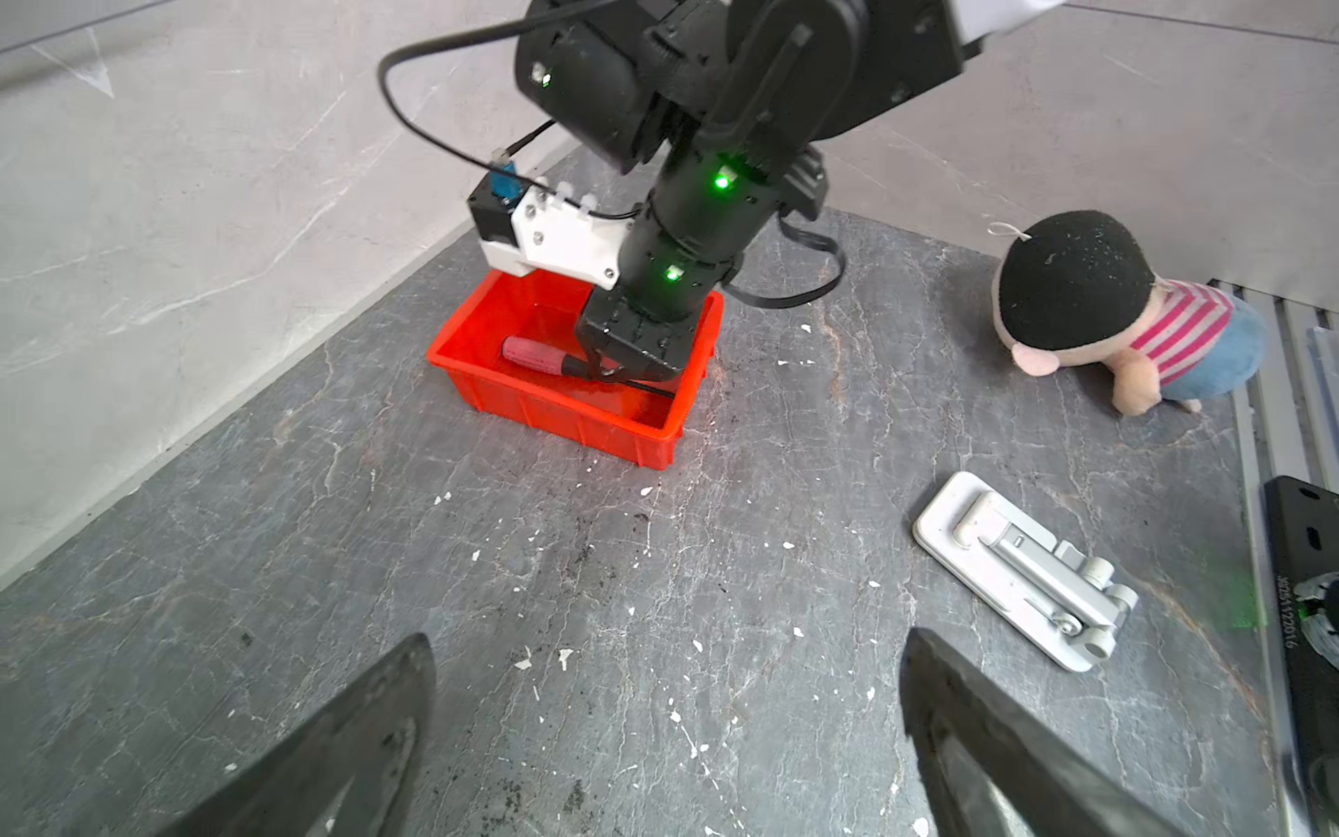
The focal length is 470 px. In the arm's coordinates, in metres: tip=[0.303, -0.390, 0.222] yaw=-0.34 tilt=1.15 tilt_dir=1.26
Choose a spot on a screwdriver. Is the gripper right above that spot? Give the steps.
Screwdriver: pixel (527, 353)
Going straight down, the gripper lands at: (688, 757)
Error right in the image ≈ -0.124 m
Error up in the image ≈ 0.254 m
Image right, in the arm's axes = (cos(yaw), sin(yaw)) = (cos(-0.34), sin(-0.34)) = (0.943, -0.333)
Image up, in the arm's axes = (-sin(yaw), cos(yaw)) = (0.333, 0.943)
Move = error right × image right + error up × image up = -0.124 × (0.943, -0.333) + 0.254 × (0.333, 0.943) = (-0.032, 0.281) m
New position = tip + move = (0.303, -0.390) + (-0.032, 0.281) = (0.271, -0.109) m
Distance to move = √((-0.032)² + 0.281²) = 0.283 m
Lined up (within 0.02 m)? 0.283 ≥ 0.02, so no
